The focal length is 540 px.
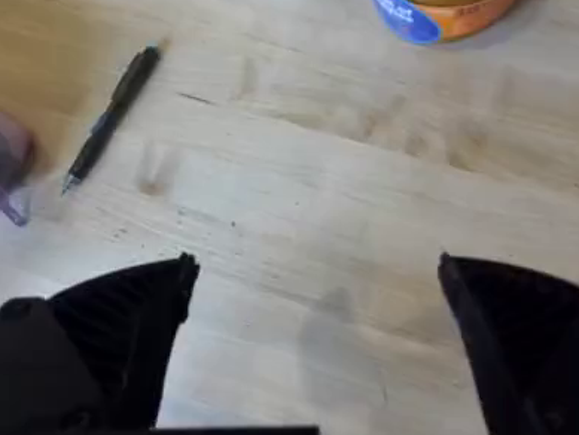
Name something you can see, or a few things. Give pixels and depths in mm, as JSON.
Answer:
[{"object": "pen", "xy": [110, 116], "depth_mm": 471}]

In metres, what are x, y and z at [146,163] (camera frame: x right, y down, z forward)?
(-0.119, -0.046, 0.464)

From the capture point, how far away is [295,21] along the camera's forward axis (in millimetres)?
467

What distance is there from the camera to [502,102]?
422 millimetres

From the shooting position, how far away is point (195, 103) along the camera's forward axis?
467 mm

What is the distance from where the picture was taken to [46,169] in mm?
480

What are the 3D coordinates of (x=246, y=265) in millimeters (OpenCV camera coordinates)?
(-34, 38, 431)

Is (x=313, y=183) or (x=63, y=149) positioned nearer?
(x=313, y=183)

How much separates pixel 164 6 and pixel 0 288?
0.28 meters

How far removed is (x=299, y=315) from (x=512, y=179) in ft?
0.63

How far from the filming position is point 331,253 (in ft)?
1.38

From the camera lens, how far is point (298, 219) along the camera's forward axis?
43.1 cm

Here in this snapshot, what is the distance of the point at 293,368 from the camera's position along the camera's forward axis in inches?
16.09

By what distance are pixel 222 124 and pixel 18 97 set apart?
0.19 meters

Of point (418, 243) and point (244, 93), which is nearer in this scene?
point (418, 243)

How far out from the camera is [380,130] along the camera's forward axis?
1.426 ft

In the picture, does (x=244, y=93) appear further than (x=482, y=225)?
Yes

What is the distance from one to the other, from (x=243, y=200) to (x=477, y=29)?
22.5cm
